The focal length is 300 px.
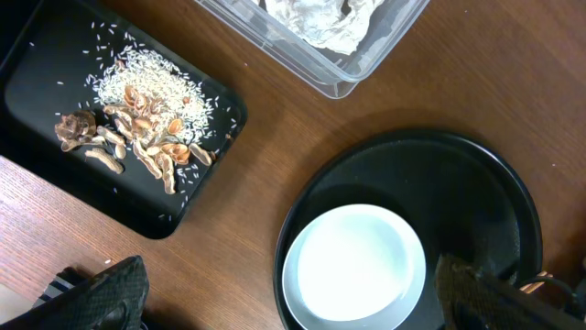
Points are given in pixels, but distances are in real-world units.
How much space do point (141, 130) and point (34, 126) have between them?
12.0cm

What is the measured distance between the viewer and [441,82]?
38.4 cm

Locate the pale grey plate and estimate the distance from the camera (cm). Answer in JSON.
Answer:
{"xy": [353, 269], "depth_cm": 39.2}

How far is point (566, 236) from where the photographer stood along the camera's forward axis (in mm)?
427

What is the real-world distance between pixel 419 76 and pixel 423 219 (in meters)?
0.188

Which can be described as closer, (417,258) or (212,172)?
(212,172)

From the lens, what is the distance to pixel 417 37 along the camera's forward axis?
0.374m

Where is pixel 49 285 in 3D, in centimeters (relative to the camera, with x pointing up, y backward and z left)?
(-13.9, -34.3, 28.5)

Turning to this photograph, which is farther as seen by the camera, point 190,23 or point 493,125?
point 493,125

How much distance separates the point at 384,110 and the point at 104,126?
0.335 meters

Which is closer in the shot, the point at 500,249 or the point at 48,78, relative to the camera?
the point at 48,78

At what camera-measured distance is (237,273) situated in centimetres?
37.9

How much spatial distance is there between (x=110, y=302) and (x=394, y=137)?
352 millimetres

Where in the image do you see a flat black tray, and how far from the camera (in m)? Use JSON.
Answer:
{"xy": [55, 55], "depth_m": 0.328}

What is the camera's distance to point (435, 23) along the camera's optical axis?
0.375 metres

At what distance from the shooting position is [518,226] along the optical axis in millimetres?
409

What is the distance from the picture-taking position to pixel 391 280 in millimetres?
399

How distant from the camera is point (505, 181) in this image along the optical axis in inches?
15.47

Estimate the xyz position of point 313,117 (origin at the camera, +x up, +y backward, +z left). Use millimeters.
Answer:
(60, -370, -24)
